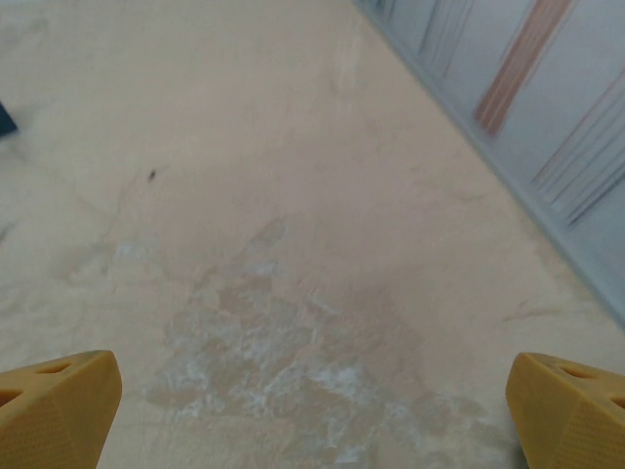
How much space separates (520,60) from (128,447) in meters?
0.360

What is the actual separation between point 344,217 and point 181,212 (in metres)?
0.099

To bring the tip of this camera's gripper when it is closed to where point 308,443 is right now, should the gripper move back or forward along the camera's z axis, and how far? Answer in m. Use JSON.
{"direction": "forward", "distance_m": 0.074}

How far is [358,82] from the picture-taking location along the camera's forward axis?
1.022 ft

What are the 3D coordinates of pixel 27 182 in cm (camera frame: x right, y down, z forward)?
(-17.5, -3.1, 23.7)

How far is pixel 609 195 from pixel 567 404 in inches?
9.99

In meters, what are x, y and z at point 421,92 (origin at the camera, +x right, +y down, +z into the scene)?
(0.090, -0.113, 0.309)

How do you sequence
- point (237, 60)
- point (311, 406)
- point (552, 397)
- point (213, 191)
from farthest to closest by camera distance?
point (237, 60) > point (213, 191) > point (311, 406) > point (552, 397)

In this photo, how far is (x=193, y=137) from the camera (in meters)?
0.266

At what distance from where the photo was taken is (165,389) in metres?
0.176

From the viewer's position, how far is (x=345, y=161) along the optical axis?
0.860 feet

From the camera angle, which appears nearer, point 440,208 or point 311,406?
point 311,406

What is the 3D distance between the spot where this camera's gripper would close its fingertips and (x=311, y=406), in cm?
9.4

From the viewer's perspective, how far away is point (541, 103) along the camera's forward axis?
293 millimetres

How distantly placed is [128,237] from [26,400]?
0.162 m

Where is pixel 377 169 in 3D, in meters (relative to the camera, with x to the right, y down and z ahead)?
(0.045, -0.042, 0.260)

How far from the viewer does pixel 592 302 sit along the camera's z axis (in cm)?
21.5

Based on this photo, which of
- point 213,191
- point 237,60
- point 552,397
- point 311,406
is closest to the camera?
point 552,397

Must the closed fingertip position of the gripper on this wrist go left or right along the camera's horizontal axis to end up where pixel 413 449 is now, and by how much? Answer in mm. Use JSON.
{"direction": "right", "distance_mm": 45}

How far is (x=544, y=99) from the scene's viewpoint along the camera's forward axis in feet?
0.951

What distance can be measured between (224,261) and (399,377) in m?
0.110

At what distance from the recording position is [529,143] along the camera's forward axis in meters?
0.311

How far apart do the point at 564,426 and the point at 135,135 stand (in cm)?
27.5

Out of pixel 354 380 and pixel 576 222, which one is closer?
pixel 354 380

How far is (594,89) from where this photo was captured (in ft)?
0.836

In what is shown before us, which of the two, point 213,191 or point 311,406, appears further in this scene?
point 213,191

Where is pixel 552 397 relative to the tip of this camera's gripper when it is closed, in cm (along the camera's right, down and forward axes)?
(4.9, 0.0, -1.6)
